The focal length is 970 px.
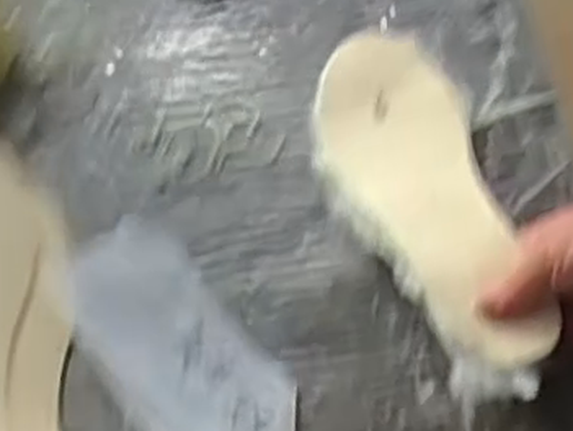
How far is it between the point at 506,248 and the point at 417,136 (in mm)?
119

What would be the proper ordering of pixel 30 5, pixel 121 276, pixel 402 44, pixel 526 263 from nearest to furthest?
pixel 526 263, pixel 121 276, pixel 402 44, pixel 30 5

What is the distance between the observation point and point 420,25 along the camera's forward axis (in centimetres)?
70.3

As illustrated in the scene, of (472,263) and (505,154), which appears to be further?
(505,154)

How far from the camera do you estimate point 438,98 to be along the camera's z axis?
0.670 metres

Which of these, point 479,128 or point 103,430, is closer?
point 103,430

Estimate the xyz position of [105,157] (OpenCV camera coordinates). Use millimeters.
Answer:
(-126, -41, 688)

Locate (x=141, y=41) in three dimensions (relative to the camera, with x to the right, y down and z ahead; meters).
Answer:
(-0.110, -0.132, 0.743)

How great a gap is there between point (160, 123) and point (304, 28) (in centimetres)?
13.5

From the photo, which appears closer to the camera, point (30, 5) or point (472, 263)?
point (472, 263)

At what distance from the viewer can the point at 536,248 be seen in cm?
54.9

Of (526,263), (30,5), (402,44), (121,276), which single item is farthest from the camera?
(30,5)

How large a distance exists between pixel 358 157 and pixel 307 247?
6.8 centimetres

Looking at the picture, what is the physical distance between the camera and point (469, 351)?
0.541 m

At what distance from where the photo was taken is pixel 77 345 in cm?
61.5

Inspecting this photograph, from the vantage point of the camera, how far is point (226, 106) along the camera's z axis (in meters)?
0.700

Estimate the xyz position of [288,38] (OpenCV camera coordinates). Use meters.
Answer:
(0.001, -0.134, 0.734)

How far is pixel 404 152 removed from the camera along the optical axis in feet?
2.097

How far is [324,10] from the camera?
74.1cm

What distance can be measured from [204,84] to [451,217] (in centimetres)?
22.1

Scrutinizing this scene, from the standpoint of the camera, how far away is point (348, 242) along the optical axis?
63.5 cm

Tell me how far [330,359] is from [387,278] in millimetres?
61

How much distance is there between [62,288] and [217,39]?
0.226 metres
